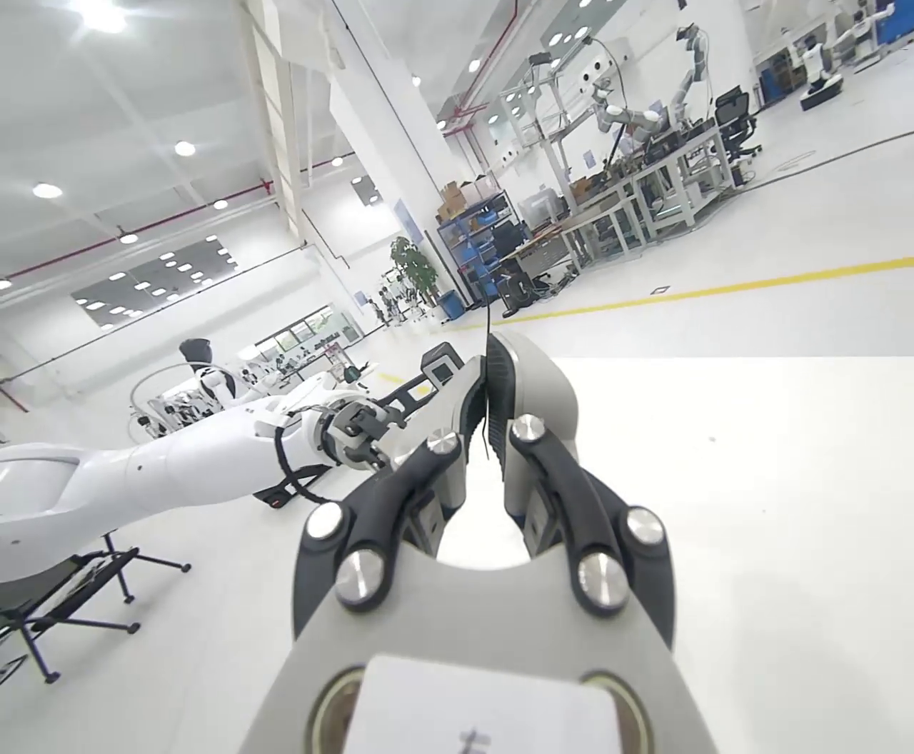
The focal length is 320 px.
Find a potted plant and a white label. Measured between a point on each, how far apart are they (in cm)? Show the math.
Potted plant: pixel (408, 258), depth ≈ 548.8 cm
White label: pixel (414, 705), depth ≈ 4.5 cm
Offset across the image ≈ 213.0 cm
Depth offset = 548.8 − 4.5 = 544.3 cm
Straight-line distance = √(offset across the image² + depth offset²) = √(213.0² + 544.3²) = 584.5 cm
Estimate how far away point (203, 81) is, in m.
4.256
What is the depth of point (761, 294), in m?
1.847
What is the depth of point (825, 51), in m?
3.574
